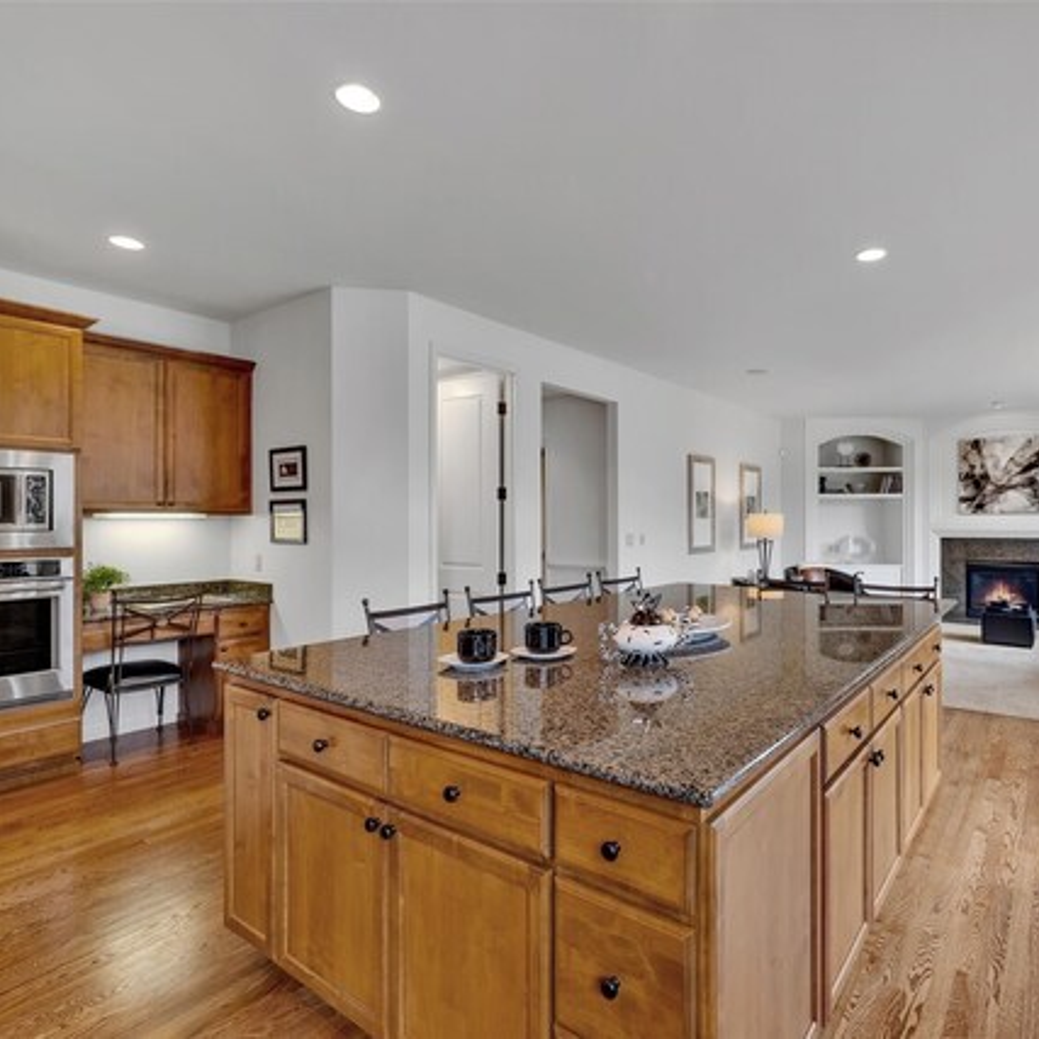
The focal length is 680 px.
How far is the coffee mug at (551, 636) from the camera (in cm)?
196.9
